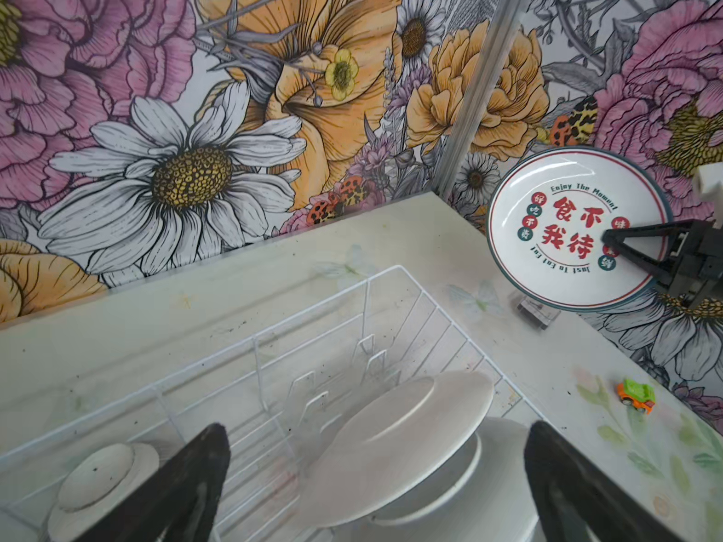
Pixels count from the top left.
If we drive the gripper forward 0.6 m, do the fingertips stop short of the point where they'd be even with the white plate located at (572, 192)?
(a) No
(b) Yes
(a)
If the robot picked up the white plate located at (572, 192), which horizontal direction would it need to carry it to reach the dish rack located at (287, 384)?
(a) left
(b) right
(a)
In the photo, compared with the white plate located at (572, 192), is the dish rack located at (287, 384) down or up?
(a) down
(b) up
(a)
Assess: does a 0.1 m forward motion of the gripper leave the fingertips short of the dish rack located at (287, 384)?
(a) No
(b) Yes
(b)
